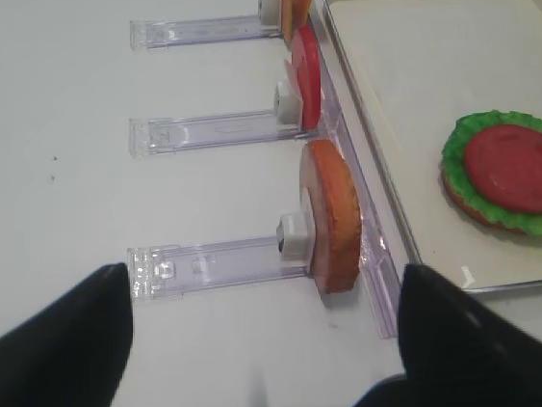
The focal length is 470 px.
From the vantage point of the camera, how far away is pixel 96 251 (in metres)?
0.343

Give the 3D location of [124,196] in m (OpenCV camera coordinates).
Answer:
(-0.113, -0.006, 0.364)

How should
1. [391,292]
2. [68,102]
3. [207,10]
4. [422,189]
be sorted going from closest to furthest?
[391,292] → [422,189] → [68,102] → [207,10]

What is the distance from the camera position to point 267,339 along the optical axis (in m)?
0.308

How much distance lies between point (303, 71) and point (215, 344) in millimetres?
200

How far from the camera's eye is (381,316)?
31.3 cm

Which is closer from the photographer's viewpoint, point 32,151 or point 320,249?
point 320,249

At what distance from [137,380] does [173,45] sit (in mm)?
303

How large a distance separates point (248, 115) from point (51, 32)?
0.227 meters

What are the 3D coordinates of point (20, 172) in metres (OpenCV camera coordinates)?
(-0.201, -0.025, 0.377)

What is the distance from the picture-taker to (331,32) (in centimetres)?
44.7

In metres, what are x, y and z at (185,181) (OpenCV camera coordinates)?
(-0.068, -0.017, 0.371)

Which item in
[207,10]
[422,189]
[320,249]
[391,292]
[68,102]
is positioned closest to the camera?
[320,249]

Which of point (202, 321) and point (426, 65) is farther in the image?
point (426, 65)

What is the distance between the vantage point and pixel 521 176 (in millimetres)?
333

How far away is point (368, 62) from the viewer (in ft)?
1.420

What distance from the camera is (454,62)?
428 millimetres

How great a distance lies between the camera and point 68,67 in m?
0.434

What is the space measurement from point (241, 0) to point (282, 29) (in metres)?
0.076

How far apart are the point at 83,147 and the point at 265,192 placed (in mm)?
158

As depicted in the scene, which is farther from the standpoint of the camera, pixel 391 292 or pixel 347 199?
pixel 391 292

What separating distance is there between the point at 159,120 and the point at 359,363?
24.9 cm

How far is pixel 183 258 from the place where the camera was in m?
0.337
